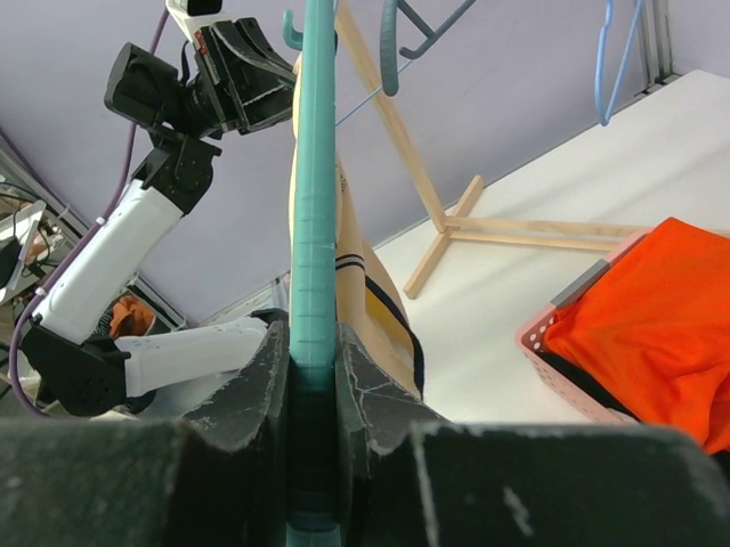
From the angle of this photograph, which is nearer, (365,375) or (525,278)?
(365,375)

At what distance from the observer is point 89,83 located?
705mm

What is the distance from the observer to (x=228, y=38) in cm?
43.1

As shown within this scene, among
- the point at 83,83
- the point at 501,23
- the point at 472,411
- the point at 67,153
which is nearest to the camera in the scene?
the point at 472,411

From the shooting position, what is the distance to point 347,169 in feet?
2.979

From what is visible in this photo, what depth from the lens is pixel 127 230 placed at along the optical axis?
49.2 cm

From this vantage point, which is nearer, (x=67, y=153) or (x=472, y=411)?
(x=472, y=411)

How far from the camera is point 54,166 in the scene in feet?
2.497

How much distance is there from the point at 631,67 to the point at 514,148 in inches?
9.31

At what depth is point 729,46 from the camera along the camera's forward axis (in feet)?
2.593

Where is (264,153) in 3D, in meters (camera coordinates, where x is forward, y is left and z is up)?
(0.843, 0.176, 0.209)

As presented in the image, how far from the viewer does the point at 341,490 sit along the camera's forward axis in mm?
100

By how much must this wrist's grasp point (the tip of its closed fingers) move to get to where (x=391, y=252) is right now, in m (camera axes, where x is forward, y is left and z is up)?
(0.753, -0.062, 0.055)

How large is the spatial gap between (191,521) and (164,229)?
20.54 inches

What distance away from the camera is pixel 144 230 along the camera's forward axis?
502mm

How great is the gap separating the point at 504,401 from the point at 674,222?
27.4 cm

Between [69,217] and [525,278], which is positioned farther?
[69,217]

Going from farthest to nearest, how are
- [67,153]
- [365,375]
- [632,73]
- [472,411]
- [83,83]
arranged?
[632,73], [67,153], [83,83], [472,411], [365,375]

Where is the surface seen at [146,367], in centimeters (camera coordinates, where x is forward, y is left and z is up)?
(52.6, 24.3, -10.5)

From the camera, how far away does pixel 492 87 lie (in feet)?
2.889

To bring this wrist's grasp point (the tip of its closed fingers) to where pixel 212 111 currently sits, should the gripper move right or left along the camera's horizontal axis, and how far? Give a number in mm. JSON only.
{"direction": "left", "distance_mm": 137}

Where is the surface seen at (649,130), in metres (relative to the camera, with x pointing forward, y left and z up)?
(0.821, -0.448, 0.227)

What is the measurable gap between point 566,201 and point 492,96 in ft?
0.784

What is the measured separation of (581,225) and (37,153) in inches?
32.88

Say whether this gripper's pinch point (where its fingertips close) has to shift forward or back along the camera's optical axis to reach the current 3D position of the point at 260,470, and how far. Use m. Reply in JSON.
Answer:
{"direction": "back", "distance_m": 0.089}

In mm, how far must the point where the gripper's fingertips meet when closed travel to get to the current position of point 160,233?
424

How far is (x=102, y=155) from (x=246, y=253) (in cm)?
31.2
